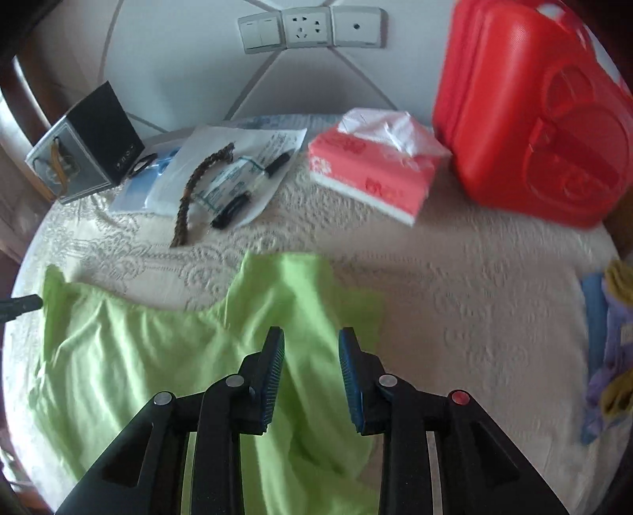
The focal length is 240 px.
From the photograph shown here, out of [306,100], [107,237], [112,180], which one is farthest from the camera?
[306,100]

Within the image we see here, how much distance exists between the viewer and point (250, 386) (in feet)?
0.243

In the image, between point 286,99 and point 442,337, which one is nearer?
point 442,337

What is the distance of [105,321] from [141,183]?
214mm

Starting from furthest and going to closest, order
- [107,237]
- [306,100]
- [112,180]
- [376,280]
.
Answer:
[306,100], [112,180], [107,237], [376,280]

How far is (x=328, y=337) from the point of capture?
158mm

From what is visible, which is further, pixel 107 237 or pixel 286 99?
pixel 286 99

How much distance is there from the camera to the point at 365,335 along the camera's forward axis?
17.8cm

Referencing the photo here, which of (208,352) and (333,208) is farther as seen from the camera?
(333,208)

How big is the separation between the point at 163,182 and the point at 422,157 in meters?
0.317

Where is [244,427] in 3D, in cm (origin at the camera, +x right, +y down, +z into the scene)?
(-2.2, 5.1, 6.5)

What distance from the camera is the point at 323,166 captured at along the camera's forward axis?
0.717 feet

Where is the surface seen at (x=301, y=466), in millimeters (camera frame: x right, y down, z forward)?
(-8, 134, 128)

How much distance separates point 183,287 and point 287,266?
0.354 ft

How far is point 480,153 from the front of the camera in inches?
6.31

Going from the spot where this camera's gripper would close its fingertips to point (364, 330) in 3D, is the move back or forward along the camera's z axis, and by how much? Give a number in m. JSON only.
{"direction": "forward", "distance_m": 0.051}

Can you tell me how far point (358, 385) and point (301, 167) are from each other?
0.250 metres

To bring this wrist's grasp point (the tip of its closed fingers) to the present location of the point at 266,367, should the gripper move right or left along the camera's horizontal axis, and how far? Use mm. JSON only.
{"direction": "left", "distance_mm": 18}

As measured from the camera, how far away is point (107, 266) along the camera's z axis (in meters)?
0.238

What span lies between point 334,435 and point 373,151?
0.227 metres

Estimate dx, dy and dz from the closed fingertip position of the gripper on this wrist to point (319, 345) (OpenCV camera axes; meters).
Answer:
(0.004, 0.014, 0.031)

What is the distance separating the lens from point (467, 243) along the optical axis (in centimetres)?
20.8

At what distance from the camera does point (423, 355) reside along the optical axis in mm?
170

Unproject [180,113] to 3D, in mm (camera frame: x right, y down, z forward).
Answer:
(-324, -386, 443)

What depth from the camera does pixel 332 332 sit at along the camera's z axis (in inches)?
6.19

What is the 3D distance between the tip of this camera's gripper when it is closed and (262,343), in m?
0.062

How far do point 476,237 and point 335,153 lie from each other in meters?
0.165
